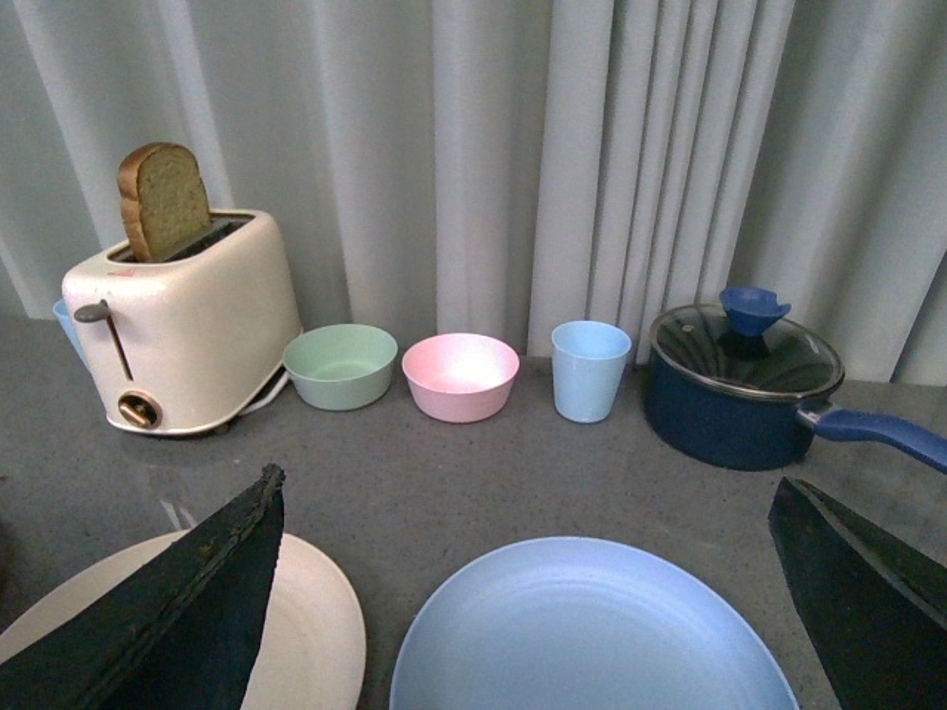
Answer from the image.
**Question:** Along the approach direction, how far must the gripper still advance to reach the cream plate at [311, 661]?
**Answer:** Roughly 5 in.

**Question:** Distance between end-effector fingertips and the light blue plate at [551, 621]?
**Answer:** I estimate 13 in.

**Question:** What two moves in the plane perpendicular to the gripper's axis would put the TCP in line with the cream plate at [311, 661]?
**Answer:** You'd move 4 in left and 10 in down.

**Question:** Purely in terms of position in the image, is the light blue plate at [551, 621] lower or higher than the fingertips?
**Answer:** The light blue plate at [551, 621] is lower in the image.

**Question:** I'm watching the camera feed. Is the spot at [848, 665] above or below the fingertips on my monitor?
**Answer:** The spot at [848, 665] appears below the fingertips in the photo.

